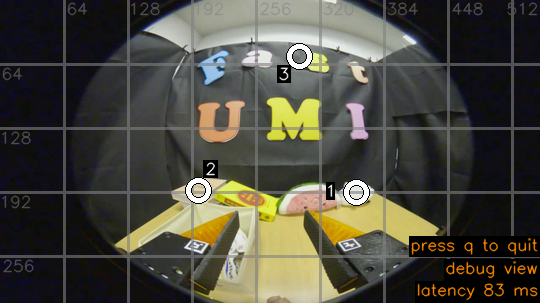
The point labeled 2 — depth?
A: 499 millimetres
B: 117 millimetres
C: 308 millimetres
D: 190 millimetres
A

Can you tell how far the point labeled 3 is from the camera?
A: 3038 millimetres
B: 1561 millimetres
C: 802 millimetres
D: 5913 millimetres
C

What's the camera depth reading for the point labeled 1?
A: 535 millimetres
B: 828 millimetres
A

